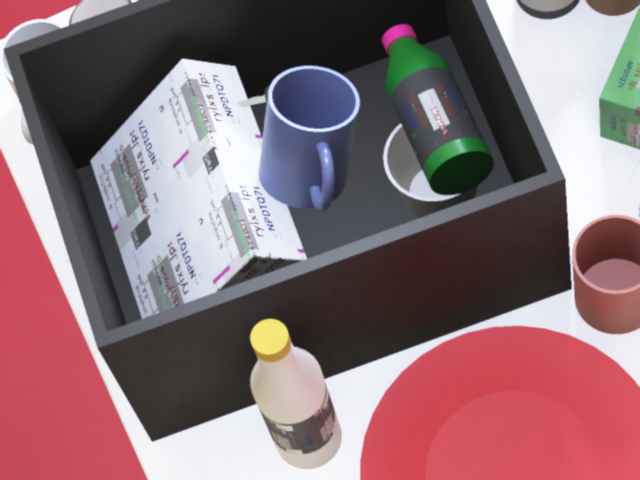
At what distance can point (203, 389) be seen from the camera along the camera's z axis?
73.16 inches

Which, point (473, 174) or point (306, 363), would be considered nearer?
point (306, 363)

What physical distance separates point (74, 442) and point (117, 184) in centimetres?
71.2

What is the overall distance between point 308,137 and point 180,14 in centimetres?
18.2

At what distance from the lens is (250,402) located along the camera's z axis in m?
1.915

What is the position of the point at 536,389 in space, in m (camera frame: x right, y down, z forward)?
(0.190, 0.131, 1.889)

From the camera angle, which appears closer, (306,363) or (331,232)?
(306,363)

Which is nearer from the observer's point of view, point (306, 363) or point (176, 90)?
point (306, 363)

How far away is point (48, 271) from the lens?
106.53 inches

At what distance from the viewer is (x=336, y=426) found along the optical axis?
73.37 inches

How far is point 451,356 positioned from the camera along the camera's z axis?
1.901 meters

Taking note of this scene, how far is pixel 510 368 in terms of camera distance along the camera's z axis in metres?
1.895

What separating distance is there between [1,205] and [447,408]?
3.367 ft

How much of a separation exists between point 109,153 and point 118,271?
0.110 m

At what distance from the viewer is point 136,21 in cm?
186.6

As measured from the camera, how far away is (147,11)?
73.16 inches

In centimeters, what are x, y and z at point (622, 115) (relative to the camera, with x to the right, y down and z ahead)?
(27.2, -11.2, 193.5)
